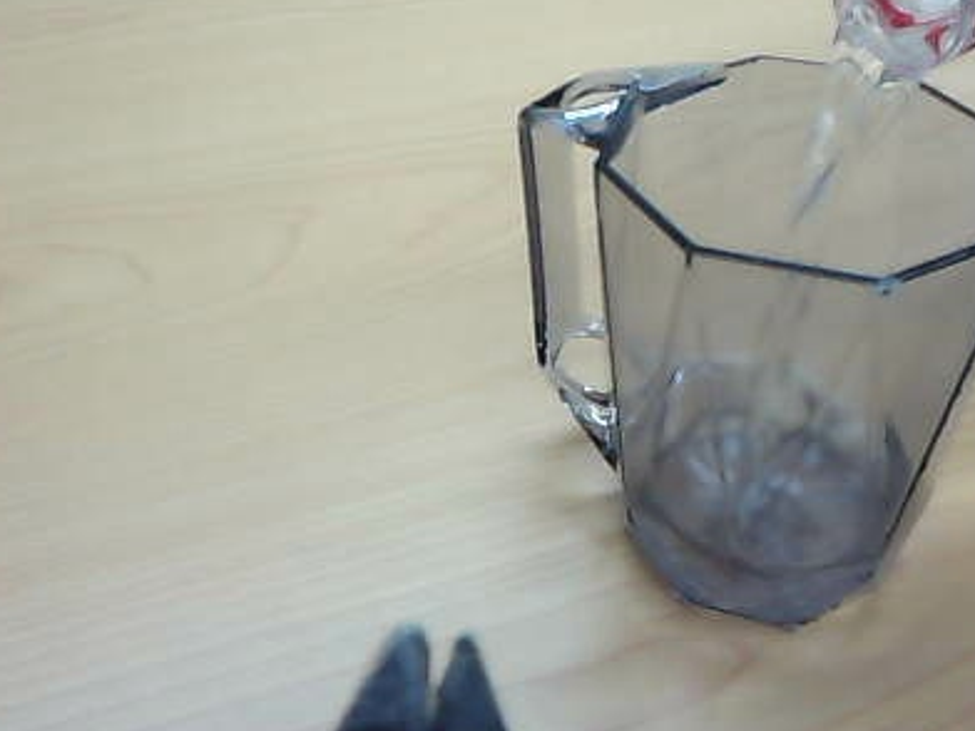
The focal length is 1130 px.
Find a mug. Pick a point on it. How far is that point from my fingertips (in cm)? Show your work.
Where the fingertips would meet: pixel (435, 679), depth ~ 9.5 cm
Mug: pixel (764, 354), depth ~ 19.7 cm
Ahead = object depth - fingertip depth = 19.7 - 9.5 = 10.2 cm
Right of the fingertips ~ 4.7 cm
Down from the fingertips ~ -1.6 cm
Straight-line distance = sqrt(ahead**2 + right**2 + down**2) = sqrt(10.2**2 + 4.7**2 + (-1.6)**2) = 11.3 cm
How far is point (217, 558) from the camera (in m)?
0.264
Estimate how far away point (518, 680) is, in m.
0.237
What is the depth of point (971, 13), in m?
0.222
